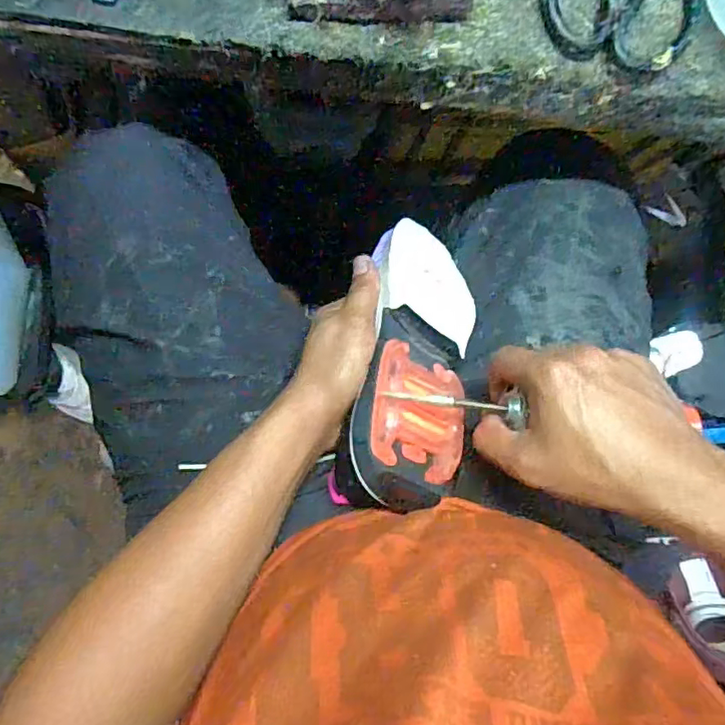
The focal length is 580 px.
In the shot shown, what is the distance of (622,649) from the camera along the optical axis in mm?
284

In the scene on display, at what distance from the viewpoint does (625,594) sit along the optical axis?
34.6 centimetres

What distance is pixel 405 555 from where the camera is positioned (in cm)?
32.4

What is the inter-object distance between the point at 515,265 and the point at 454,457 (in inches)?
7.08

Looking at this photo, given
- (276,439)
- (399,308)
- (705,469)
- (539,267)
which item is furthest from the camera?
(539,267)

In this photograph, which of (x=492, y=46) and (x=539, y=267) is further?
(x=539, y=267)

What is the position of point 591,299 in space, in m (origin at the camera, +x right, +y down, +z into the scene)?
(0.175, -0.048, 0.449)

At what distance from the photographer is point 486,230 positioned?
49.3 cm

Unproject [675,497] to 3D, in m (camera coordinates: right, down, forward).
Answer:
(0.161, 0.070, 0.304)

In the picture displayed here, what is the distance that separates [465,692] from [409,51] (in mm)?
360

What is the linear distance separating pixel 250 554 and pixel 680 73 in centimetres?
40.9

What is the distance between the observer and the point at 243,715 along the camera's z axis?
243mm

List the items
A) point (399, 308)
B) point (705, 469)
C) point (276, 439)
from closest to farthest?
point (705, 469)
point (276, 439)
point (399, 308)

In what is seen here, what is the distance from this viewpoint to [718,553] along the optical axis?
30.7cm

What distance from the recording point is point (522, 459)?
1.126 ft

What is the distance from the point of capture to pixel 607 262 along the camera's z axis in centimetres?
46.4

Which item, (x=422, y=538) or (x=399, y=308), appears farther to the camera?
(x=399, y=308)

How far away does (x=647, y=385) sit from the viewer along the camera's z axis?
1.114 ft

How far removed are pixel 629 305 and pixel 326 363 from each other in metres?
0.25

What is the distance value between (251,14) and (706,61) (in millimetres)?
297

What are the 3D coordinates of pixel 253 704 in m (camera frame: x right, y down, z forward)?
(-0.047, 0.147, 0.247)

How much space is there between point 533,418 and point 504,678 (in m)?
0.14

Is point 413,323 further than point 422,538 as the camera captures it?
Yes
